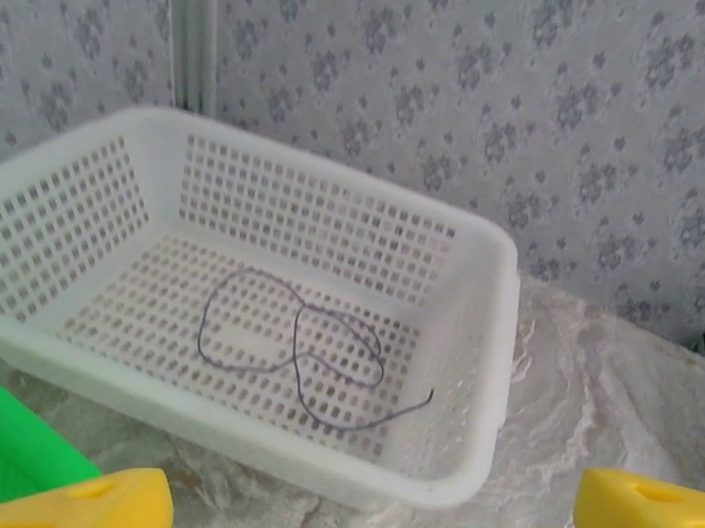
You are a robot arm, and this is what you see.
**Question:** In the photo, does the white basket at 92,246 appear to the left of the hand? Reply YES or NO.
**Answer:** YES.

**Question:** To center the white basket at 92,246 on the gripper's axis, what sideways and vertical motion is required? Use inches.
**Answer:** Left: 8.8 in, down: 2.2 in.

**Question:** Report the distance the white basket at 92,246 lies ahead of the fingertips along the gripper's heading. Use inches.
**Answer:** 12.3 in.

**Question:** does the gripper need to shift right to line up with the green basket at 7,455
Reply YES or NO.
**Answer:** NO.

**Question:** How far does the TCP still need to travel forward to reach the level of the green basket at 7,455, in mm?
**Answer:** 98 mm.

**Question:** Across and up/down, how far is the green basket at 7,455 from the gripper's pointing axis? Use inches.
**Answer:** Left: 6.3 in, down: 3.2 in.

